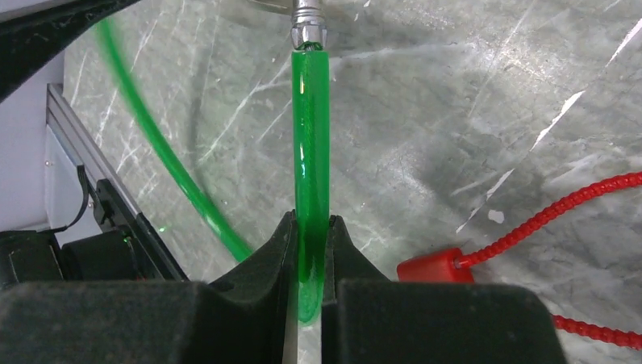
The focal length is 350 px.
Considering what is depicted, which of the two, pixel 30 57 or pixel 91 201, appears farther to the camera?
pixel 91 201

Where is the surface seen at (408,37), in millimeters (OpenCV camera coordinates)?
(44, -72, 172)

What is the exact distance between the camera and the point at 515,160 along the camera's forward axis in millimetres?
152

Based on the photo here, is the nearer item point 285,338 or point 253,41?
point 285,338

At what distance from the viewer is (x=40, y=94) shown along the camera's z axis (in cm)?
51.9

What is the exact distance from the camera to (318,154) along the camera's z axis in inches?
4.47

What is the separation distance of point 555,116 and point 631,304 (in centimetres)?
8.1

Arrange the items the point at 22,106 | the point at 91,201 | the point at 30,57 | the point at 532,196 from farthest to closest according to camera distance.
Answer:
1. the point at 22,106
2. the point at 91,201
3. the point at 532,196
4. the point at 30,57

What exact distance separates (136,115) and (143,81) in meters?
0.039

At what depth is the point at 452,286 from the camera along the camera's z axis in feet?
0.109

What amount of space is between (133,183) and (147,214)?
0.040 m

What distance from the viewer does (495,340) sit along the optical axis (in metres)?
0.030

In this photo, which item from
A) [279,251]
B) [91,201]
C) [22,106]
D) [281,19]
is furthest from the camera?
[22,106]

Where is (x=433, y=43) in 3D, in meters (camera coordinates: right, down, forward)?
(0.054, -0.067, 0.165)

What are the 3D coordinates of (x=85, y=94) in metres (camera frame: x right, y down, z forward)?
(-0.298, -0.110, 0.445)

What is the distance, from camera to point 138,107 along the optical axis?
35.2cm

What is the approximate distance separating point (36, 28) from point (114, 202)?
1.112 feet

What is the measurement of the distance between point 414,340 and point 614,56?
0.495ft

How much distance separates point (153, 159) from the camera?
14.22 inches

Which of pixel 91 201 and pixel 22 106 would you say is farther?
pixel 22 106

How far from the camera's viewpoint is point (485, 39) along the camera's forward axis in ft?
0.494

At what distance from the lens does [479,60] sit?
0.504 feet

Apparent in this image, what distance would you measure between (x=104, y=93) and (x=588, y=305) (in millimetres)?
474
